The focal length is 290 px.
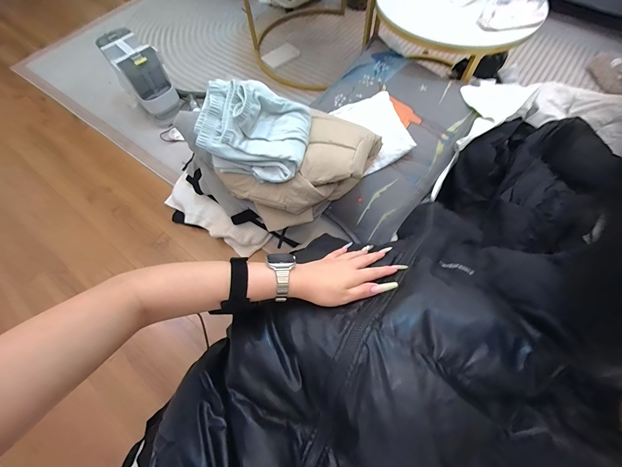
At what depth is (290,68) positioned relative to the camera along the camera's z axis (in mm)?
1323

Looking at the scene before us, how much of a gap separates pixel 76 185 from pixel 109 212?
0.251 metres

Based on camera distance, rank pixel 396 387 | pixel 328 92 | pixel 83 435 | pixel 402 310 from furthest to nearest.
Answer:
pixel 328 92, pixel 83 435, pixel 402 310, pixel 396 387

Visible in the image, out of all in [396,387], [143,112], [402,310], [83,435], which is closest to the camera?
[396,387]

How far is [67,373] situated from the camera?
241mm

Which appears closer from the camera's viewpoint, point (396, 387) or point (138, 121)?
point (396, 387)

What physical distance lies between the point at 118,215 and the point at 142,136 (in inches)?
13.89

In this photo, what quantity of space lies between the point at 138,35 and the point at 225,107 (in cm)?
116.0

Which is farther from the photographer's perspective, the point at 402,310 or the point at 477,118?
the point at 477,118

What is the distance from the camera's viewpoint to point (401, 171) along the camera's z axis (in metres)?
0.860

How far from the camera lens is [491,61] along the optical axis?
1.162 m

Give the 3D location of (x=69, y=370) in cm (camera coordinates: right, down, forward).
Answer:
(-20.5, 11.6, 24.1)

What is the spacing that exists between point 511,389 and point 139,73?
50.99 inches

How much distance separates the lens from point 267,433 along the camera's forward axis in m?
0.349

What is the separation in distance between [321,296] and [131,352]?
2.255 feet

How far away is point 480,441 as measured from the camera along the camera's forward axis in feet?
1.101

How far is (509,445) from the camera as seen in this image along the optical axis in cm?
34.1

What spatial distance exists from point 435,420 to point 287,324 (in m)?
0.204

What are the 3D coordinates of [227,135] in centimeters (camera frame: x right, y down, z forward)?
(-19.4, -22.7, 66.6)

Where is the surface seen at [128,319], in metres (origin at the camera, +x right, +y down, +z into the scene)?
(-0.191, 0.090, 0.297)

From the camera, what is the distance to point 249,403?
37.0cm

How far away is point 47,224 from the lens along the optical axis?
1043 millimetres

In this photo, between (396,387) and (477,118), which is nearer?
(396,387)
